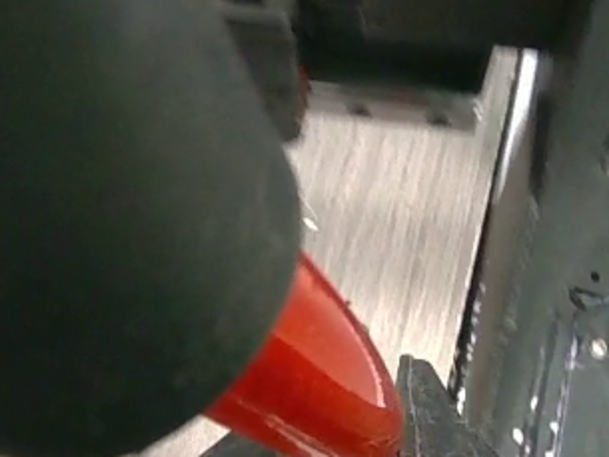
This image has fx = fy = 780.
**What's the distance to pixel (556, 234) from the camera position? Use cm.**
14.9 centimeters.

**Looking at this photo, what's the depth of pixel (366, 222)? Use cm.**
44.5 centimeters.

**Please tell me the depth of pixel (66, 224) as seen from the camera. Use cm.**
4.4 centimeters.

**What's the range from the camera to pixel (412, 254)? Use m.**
0.443 meters.

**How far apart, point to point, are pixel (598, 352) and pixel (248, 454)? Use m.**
0.390 meters.

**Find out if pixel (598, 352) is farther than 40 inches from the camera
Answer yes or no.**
No.

